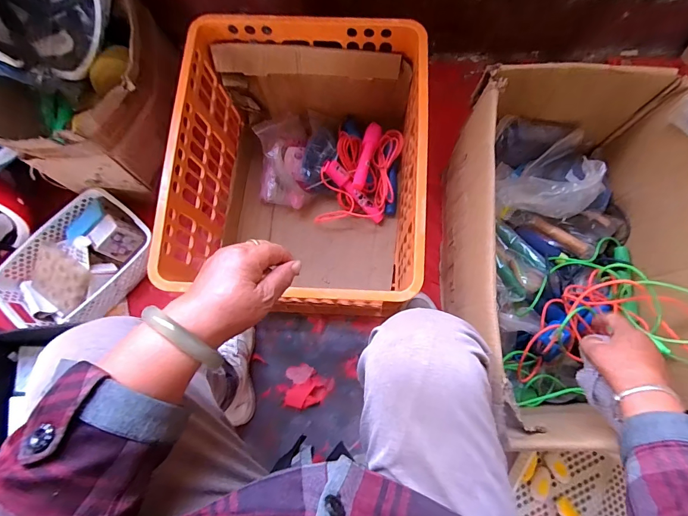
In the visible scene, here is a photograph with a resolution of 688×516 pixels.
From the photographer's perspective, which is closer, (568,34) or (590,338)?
(590,338)

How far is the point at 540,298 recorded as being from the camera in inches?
23.35

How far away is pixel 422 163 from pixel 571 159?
333 mm

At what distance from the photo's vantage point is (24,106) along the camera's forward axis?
0.719 metres

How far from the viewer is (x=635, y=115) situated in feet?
2.014

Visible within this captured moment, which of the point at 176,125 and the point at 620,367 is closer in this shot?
the point at 620,367

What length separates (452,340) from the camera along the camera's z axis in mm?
325

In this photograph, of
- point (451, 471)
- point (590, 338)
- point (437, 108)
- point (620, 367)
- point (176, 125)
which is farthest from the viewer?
point (437, 108)

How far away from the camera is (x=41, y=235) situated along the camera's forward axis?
794mm

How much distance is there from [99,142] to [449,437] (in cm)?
71.0

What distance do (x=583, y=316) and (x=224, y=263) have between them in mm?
575

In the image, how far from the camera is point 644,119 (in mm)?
615

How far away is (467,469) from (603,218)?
1.914ft

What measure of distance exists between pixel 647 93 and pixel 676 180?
14.9 centimetres

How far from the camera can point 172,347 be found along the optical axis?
0.952 ft

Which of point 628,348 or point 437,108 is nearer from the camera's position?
point 628,348

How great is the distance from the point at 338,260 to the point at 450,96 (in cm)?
48.2

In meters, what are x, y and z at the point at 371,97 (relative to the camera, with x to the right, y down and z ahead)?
(0.063, -0.344, 0.809)

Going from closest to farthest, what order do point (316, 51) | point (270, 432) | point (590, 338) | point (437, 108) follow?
point (590, 338), point (316, 51), point (270, 432), point (437, 108)

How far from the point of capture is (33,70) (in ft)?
2.255

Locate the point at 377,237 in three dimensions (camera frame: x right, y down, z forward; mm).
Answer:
(76, -44, 808)

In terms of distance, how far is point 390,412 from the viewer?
0.318 meters

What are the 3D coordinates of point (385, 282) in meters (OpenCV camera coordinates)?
(0.091, 0.053, 0.782)
